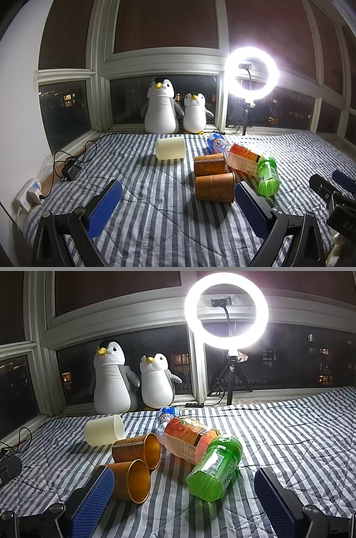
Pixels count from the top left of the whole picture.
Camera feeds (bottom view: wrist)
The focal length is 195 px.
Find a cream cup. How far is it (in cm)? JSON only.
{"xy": [104, 430], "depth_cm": 47.7}
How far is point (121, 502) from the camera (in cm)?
30.3
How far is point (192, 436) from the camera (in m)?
0.36
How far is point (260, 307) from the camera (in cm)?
49.9
